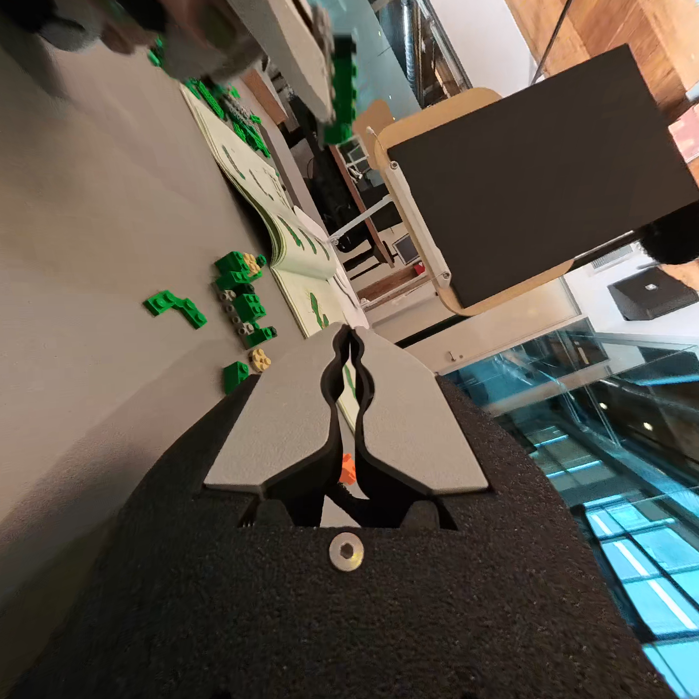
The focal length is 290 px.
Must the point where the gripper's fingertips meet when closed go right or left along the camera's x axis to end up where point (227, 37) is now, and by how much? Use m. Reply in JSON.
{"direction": "left", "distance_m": 0.049}

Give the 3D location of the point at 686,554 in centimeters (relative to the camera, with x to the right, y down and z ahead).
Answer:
(430.3, 262.0, 374.6)

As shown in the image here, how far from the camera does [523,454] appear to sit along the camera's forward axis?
2.78 inches

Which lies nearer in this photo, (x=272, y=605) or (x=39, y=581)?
(x=272, y=605)

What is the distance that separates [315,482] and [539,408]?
5503mm

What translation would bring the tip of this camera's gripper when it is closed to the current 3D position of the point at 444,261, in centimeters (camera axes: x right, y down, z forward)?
(14.7, -12.7, 31.0)

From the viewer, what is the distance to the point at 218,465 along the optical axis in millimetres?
67

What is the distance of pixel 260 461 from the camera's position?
6.8 centimetres

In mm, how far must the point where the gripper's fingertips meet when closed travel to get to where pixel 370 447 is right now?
79

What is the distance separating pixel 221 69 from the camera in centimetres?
14.9

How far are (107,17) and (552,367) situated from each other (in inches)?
178.01

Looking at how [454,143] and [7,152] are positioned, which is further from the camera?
[454,143]

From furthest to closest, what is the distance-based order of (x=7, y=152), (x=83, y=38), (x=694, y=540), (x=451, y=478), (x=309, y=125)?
1. (x=694, y=540)
2. (x=309, y=125)
3. (x=83, y=38)
4. (x=7, y=152)
5. (x=451, y=478)

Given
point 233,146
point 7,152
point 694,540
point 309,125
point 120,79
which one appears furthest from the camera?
point 694,540

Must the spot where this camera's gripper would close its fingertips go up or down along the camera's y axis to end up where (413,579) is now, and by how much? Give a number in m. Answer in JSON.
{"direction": "down", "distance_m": 0.046}

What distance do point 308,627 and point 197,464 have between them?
0.133 feet

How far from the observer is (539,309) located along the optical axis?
3.517m

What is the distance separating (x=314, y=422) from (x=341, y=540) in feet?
0.103

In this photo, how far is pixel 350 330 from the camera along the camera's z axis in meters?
0.123

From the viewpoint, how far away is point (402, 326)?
13.041 ft

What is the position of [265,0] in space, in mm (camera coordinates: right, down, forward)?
(-30, -125, 105)

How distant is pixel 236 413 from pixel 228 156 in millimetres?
325

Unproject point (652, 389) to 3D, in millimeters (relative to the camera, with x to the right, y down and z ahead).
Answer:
(3689, 480, 3565)

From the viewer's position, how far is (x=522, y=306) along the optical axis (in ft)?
11.680

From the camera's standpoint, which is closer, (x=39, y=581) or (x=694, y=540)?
(x=39, y=581)

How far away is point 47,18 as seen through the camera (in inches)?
5.25

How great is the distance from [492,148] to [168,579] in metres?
0.619
